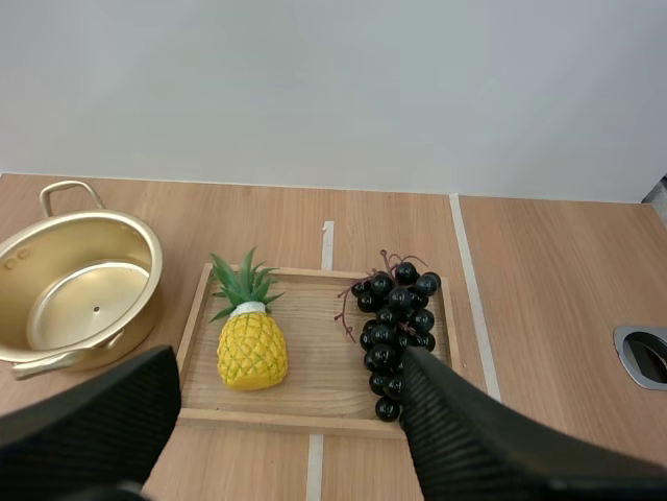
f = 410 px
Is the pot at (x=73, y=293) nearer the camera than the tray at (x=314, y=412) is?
No
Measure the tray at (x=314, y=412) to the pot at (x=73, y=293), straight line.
Around 278 mm
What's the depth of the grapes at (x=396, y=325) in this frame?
Around 370 mm
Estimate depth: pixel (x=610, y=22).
Around 365 mm
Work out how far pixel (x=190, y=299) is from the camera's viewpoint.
Around 432 mm
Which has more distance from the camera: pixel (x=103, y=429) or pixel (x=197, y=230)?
Pixel (x=197, y=230)
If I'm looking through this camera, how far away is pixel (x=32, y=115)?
Around 464 mm
